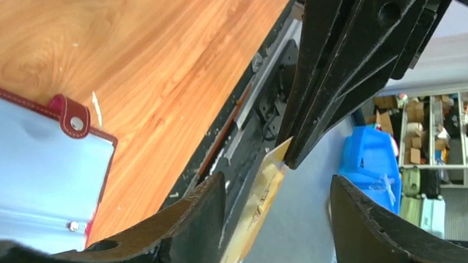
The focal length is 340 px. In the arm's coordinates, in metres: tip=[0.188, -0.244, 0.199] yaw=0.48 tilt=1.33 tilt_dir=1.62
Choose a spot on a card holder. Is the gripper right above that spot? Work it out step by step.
Card holder: pixel (27, 161)
Spot straight below the gripper: (51, 184)
Gap right in the picture ≈ -0.017 m
Gap up in the picture ≈ 0.015 m
Picture right, in the arm's axes = (cos(yaw), sin(yaw)) = (cos(0.48), sin(0.48)) = (0.887, 0.462)
Picture up, in the arm's axes = (-sin(yaw), cos(yaw)) = (-0.462, 0.887)
Move = gap right × picture right + gap up × picture up = -0.017 × (0.887, 0.462) + 0.015 × (-0.462, 0.887) = (-0.022, 0.005) m
Target = tip + move = (0.188, -0.244) + (-0.022, 0.005) = (0.166, -0.239) m
Distance to move = √((-0.022)² + 0.005²) = 0.023 m
Lined up (within 0.02 m)? 0.023 ≥ 0.02, so no
